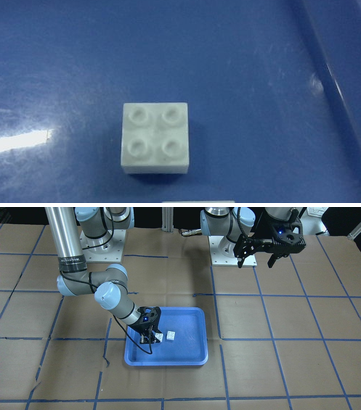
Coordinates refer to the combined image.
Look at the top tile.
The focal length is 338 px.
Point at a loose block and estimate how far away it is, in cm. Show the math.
Position in the image: (155, 137)
Edges: (154, 103), (154, 172)
Apparent span = 172 − 103 = 69 px
True span ≈ 3.4 cm
Distance from the camera = focal length × true span / apparent span = 338 × 3.4 / 69 = 16.7 cm
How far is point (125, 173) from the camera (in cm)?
17.5
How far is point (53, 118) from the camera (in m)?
0.186
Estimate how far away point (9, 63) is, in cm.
19.8
